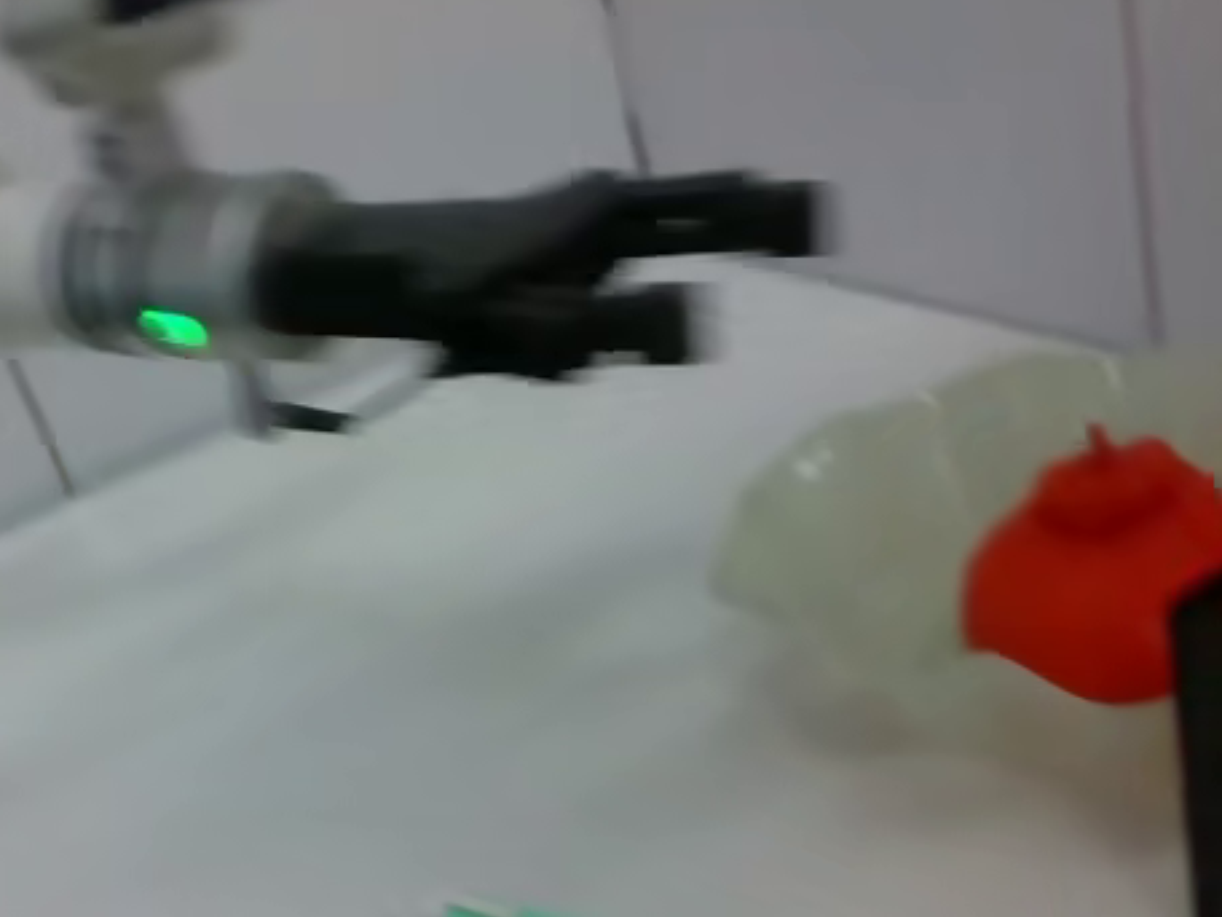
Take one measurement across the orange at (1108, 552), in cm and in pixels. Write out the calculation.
True size ≈ 7.8 cm
Endpoints: (1044, 676), (1165, 443)
Apparent size = sqrt((1165 - 1044)^2 + (676 - 443)^2) = 263 px
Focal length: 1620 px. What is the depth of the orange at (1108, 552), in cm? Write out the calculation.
Depth = focal length * true size / apparent size = 1620 * 7.8 / 263 = 48.0 cm
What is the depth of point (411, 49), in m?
0.94
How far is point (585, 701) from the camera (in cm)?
59.8
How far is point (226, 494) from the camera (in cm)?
88.2
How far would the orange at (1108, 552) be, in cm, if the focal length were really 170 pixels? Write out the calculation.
Depth = focal length * true size / apparent size = 170 * 7.8 / 263 = 5.0 cm
